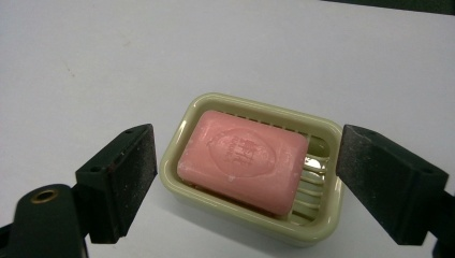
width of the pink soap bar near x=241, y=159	5.2 centimetres.
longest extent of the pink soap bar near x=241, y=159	7.4 centimetres.
